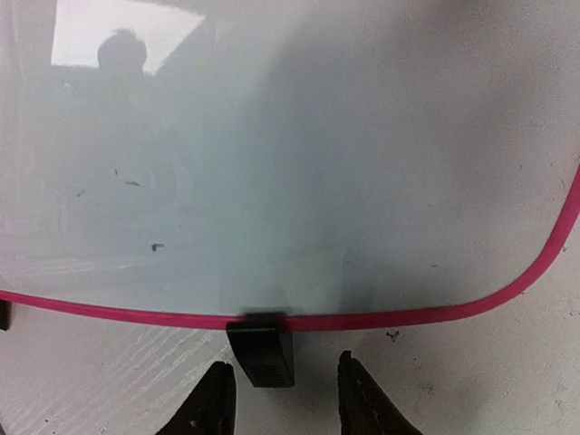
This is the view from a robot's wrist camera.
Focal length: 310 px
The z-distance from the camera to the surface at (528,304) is 9.8 cm.
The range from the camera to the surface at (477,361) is 9.5 cm.
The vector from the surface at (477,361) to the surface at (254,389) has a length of 8.6 cm.
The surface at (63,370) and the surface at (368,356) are 13.7 cm apart.
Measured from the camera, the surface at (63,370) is 11.1 cm away.
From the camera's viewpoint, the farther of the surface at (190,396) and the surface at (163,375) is the surface at (163,375).
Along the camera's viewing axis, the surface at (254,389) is 10.3 cm out.
